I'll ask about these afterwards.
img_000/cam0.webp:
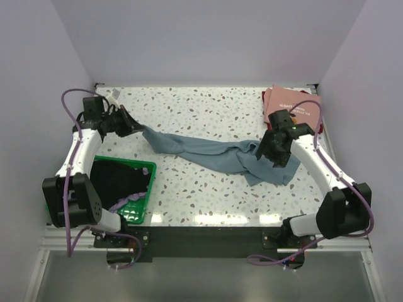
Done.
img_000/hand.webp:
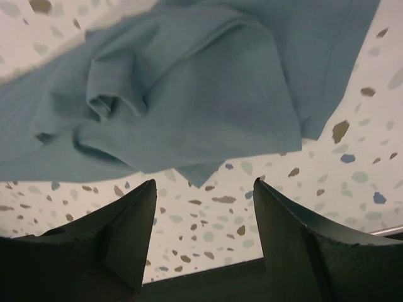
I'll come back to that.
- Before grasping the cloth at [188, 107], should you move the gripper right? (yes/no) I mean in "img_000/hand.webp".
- no
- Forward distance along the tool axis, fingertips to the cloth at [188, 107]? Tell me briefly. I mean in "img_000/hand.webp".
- Approx. 12.0cm.
